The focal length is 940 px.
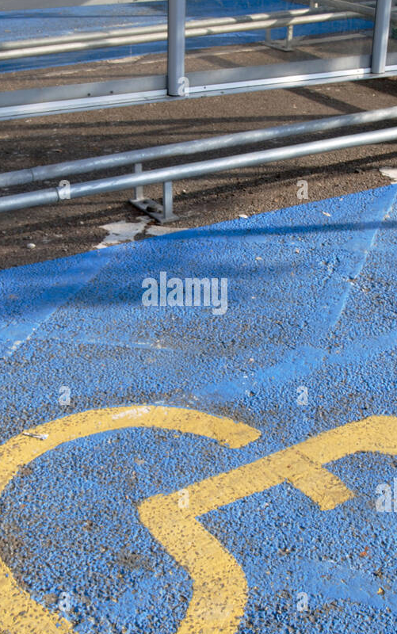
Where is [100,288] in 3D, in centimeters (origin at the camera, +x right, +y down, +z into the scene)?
(-48, -14, 454)

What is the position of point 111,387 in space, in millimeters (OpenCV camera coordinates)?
(-342, 278, 3671)

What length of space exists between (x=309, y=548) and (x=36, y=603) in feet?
2.72

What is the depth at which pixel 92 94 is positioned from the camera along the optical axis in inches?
201

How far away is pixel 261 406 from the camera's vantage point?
358 centimetres

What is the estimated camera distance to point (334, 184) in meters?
5.99

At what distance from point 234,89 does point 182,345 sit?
2181mm

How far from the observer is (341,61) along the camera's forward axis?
19.8ft

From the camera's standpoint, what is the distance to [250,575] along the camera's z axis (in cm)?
272

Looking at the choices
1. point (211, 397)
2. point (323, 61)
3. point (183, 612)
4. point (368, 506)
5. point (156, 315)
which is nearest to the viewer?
point (183, 612)

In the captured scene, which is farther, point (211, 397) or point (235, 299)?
point (235, 299)

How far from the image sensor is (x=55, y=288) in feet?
14.9

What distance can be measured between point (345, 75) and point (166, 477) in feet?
12.3

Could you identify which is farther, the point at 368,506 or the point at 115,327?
the point at 115,327

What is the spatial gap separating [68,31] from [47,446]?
8.58 meters

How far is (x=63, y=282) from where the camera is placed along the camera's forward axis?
4599 mm

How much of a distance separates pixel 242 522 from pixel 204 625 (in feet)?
1.54

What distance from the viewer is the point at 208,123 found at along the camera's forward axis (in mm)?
7129

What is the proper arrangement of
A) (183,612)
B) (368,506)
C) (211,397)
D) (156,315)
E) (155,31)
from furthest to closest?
(155,31)
(156,315)
(211,397)
(368,506)
(183,612)

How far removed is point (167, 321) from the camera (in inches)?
167

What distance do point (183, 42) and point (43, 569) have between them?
3.41 meters

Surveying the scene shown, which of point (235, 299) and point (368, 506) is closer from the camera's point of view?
point (368, 506)

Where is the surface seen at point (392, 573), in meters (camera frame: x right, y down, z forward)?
(0.57, 0.75, 2.75)
